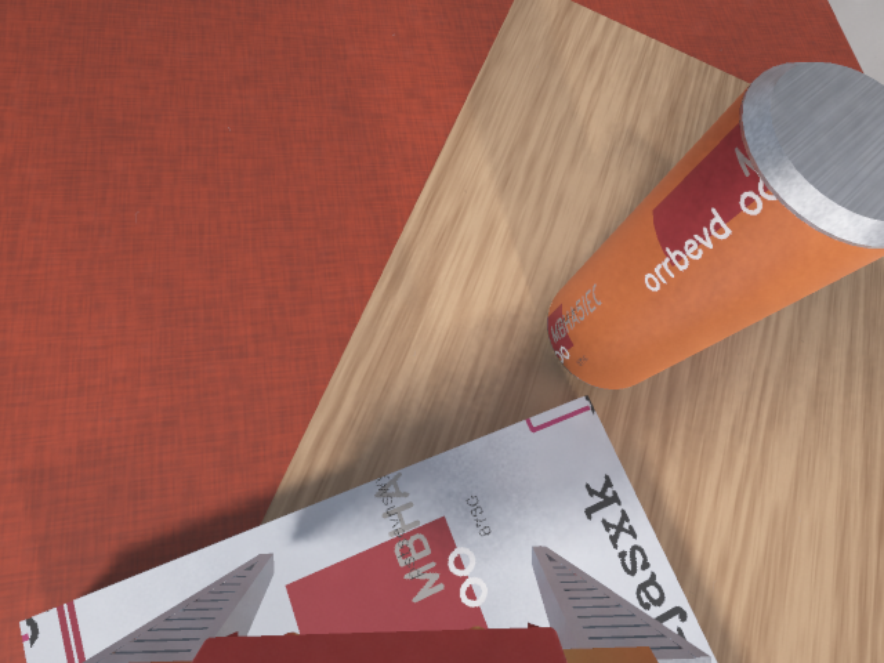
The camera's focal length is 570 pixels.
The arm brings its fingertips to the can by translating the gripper 3.3 inches right, 3.8 inches up and 0.8 inches back.
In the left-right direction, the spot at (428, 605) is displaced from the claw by 0.3 inches right.
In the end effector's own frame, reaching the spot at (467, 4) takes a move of 1.1 inches right, 9.1 inches up and 6.6 inches forward.
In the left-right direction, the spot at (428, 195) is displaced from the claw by 0.3 inches right.
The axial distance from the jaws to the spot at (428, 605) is 0.5 inches.
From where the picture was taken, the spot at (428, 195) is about 10.4 inches away.
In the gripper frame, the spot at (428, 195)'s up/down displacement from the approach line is 4.7 inches up.
